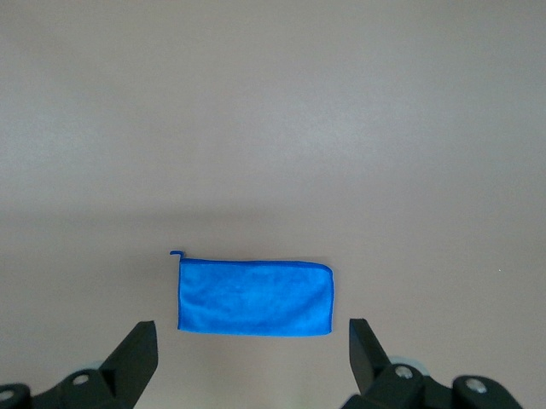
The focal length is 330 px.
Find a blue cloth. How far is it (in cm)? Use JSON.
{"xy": [279, 298], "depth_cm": 64.1}
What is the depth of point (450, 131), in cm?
59.4
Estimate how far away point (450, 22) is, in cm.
56.9
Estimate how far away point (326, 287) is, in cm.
63.3
